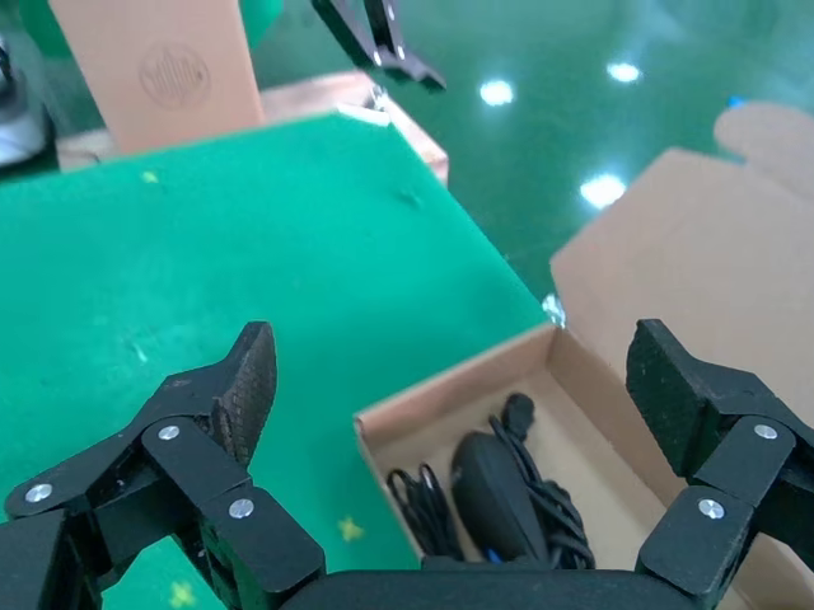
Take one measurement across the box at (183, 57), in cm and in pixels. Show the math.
Physical size ~ 36.2 cm
Edge pixels: (85, 79), (246, 43)
Apparent size = sqrt((246 - 85)**2 + (79 - 43)**2) = 165 px
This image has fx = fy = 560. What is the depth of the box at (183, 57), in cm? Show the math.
Depth = focal length * physical size / apparent size = 560 * 36.2 / 165 = 122.9 cm
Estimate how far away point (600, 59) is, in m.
2.04
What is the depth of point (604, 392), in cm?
40.8
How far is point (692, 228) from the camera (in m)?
0.35
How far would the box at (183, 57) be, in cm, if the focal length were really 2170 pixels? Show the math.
Depth = focal length * physical size / apparent size = 2170 * 36.2 / 165 = 476.1 cm
